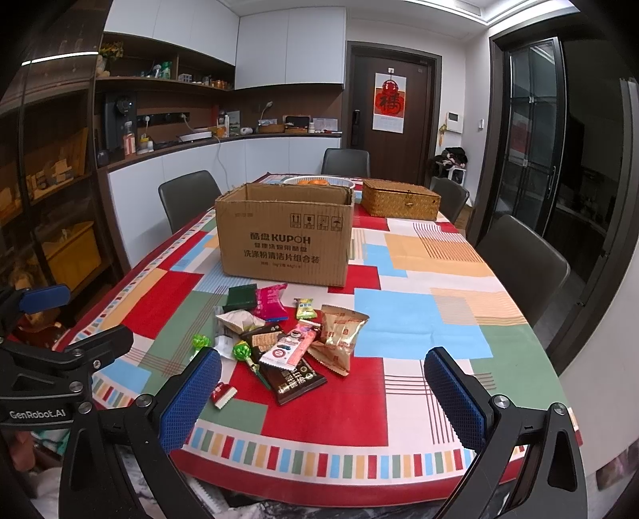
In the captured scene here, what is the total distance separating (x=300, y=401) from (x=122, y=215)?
1153mm

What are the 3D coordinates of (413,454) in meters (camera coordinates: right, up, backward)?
(0.095, -0.188, -0.196)

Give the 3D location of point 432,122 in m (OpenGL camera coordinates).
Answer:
(1.122, 1.567, -1.996)

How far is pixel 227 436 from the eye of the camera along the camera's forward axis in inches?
8.17

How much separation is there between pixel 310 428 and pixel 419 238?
1.893 feet

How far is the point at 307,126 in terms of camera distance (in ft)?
6.85

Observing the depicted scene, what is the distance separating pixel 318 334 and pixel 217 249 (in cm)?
36.4

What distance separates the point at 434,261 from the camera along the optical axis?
54.5 cm

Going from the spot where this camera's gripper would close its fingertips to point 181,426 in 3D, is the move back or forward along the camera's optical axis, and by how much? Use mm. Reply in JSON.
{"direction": "back", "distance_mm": 63}

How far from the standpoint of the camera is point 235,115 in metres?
2.10

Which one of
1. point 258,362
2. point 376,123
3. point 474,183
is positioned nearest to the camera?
point 258,362

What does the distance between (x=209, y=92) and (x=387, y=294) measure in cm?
241.3

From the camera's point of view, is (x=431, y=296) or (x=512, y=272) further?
(x=512, y=272)

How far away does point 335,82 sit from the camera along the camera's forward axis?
5.418 ft

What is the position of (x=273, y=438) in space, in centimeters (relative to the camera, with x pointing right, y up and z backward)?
(-5.2, -17.1, -21.3)

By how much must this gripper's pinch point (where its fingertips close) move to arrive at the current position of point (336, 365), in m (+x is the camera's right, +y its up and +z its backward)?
(0.015, -0.076, -0.166)

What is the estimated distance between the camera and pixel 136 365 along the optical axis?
261 mm

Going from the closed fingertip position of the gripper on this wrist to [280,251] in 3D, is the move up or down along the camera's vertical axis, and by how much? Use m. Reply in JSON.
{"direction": "up", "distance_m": 0.077}

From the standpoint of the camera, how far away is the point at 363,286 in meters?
0.45

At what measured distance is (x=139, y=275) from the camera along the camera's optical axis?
1.467 ft

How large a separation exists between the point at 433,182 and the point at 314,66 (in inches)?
65.19

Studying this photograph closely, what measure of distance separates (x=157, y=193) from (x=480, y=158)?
2.44 m

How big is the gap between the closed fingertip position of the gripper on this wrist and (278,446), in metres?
0.17

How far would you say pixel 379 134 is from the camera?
2.28 meters

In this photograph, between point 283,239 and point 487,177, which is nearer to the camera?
point 283,239

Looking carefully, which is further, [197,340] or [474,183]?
[474,183]

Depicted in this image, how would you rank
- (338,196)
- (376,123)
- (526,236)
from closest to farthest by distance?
(338,196), (526,236), (376,123)
